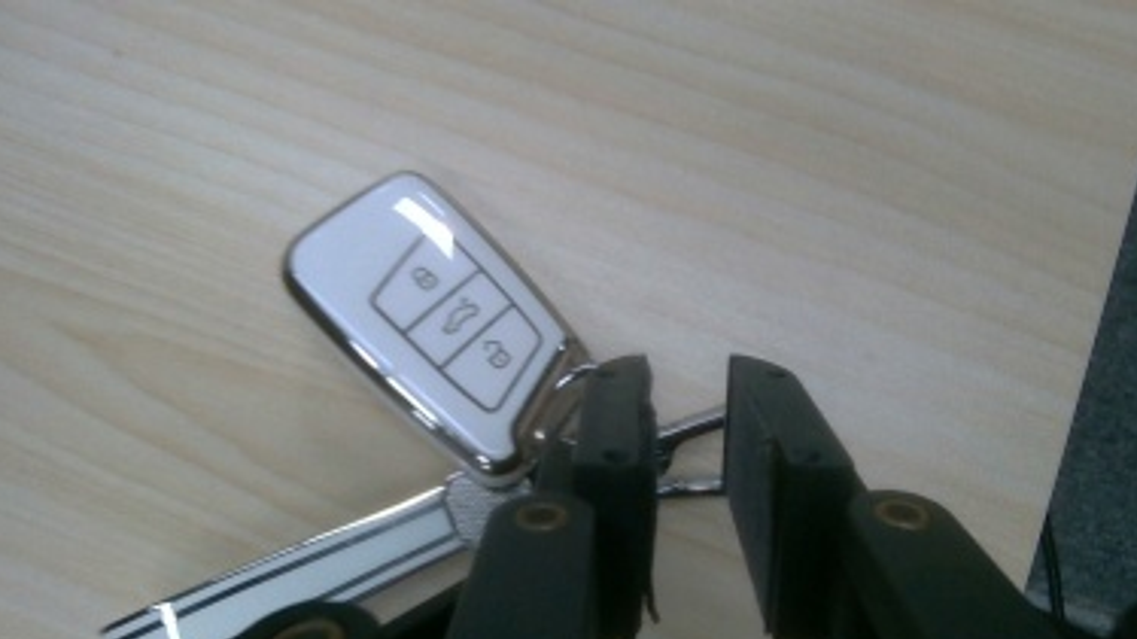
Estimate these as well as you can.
How long is the fob please, in centimeters? Digits only.
Answer: 6.0
Planning a pinch grasp on the fob: how wide is it, in centimeters? Digits only.
Answer: 3.7
